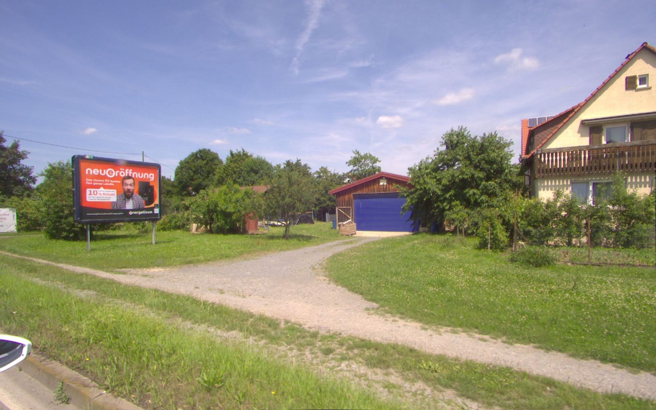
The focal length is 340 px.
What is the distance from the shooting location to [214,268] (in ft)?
37.9

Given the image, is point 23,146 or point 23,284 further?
point 23,146

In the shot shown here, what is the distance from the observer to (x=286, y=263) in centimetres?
1268

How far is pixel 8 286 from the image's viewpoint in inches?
234

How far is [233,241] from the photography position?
18923 mm

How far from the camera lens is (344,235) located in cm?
2678

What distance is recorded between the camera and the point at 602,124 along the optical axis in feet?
55.7

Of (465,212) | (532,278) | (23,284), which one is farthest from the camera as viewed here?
(465,212)

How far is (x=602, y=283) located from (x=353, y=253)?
8.23 meters

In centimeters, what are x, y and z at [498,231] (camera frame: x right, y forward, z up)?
(682, 1345, -78)

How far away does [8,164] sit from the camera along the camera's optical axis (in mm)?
29542

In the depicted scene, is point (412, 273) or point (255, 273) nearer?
point (412, 273)

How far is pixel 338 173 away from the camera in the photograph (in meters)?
63.5

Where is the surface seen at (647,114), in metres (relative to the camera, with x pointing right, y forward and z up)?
(15.27, 16.06, 4.46)

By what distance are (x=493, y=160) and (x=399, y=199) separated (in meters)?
9.42

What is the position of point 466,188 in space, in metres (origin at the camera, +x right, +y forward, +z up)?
(8.65, 21.06, 1.37)

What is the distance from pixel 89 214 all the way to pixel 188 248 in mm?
4427

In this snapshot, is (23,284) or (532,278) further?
(532,278)

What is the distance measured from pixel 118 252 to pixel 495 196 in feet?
65.4

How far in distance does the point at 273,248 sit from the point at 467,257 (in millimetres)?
9268

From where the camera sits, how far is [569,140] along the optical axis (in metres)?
17.7

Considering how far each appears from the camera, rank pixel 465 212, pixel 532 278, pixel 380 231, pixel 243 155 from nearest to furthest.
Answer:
1. pixel 532 278
2. pixel 465 212
3. pixel 380 231
4. pixel 243 155

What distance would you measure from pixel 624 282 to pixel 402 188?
16062mm
